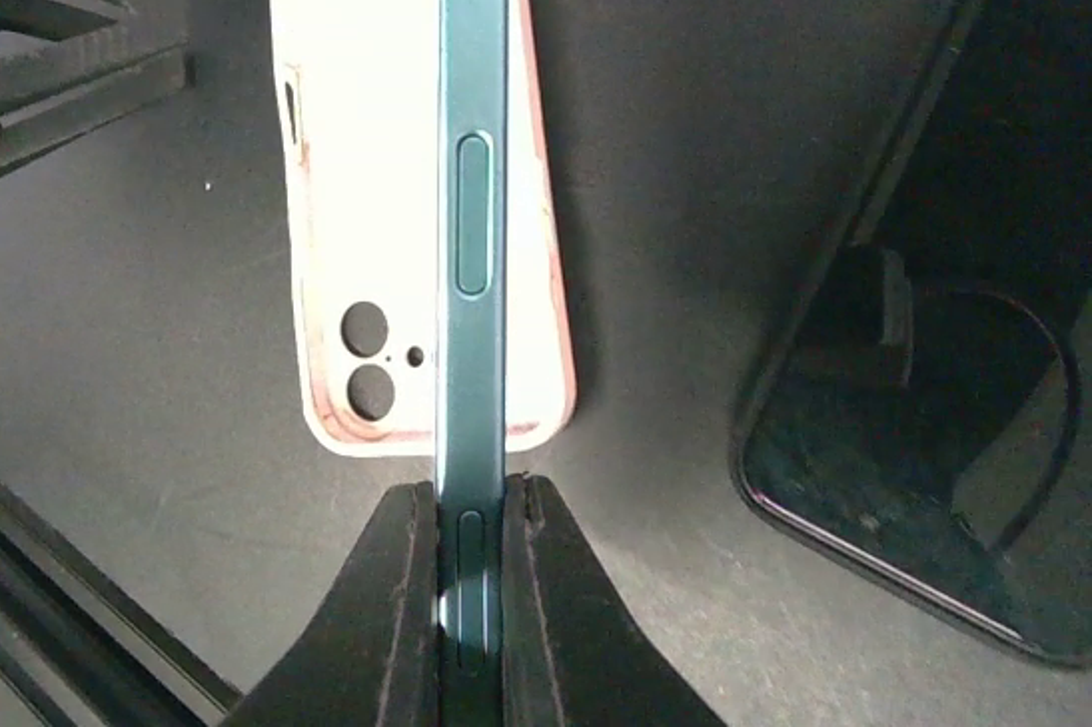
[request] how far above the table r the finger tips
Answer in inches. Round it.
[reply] To bring its tips level with the table, the hand must descend 4 in.
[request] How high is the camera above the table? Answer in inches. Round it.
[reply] The lens's height over the table is 7 in.
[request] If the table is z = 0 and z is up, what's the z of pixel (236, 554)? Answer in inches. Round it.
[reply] Relative to the table, the height of pixel (236, 554) is 0 in.
